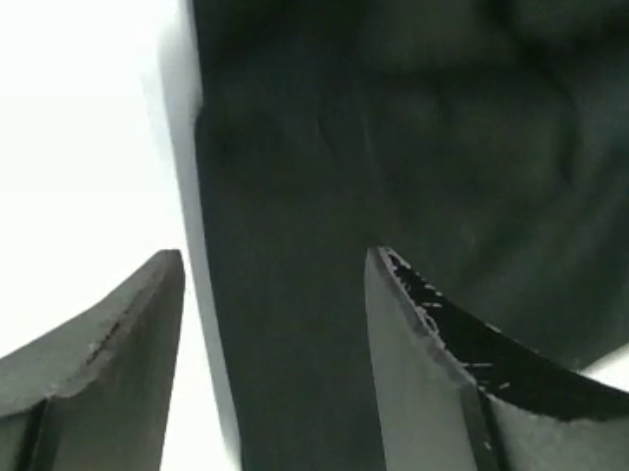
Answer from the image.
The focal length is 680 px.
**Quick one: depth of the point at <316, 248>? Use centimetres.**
24.7cm.

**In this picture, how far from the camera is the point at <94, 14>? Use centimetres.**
18.1cm.

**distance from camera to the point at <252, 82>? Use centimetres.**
21.2cm.

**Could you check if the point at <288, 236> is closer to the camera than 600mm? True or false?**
True.

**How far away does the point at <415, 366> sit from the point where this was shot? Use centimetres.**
9.9cm.

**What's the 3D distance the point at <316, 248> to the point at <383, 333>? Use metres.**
0.120m.

